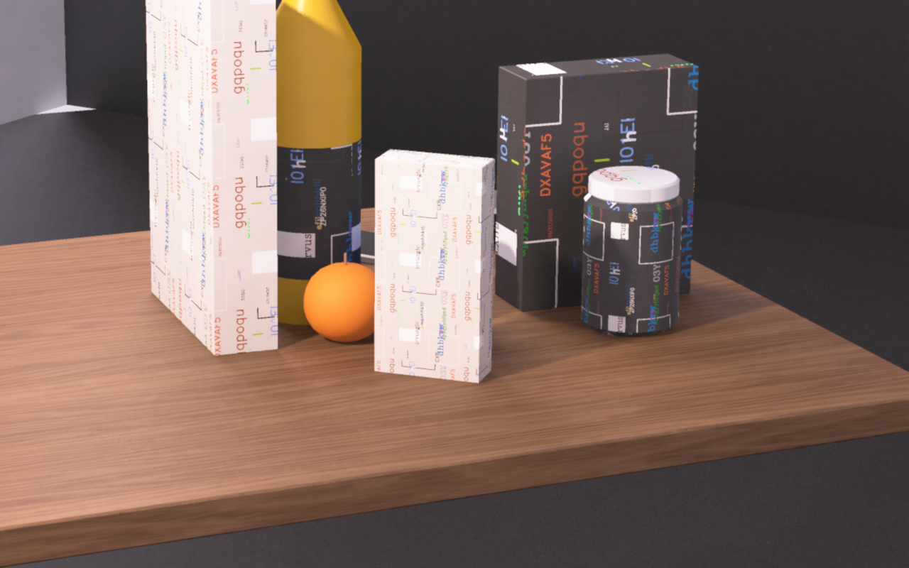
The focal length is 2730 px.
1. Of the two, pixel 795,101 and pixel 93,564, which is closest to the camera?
pixel 93,564
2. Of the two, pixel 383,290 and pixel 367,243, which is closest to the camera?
pixel 383,290
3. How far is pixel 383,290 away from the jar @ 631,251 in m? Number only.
0.2
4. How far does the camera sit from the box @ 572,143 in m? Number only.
2.4
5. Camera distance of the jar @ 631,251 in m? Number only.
2.3
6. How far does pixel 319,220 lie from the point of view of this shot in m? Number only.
2.3
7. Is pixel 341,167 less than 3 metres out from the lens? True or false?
true
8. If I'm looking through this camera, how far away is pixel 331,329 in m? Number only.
2.3
